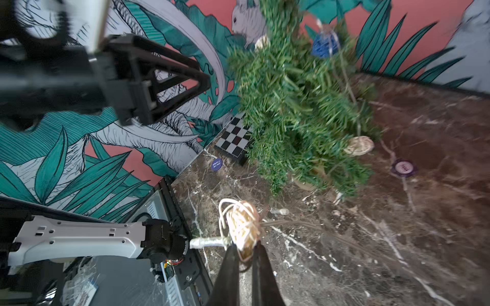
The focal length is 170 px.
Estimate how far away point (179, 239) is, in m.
0.494
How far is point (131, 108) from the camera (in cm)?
17.1
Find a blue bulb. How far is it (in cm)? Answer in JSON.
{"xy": [324, 44], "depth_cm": 20.9}
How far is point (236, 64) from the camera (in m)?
0.242
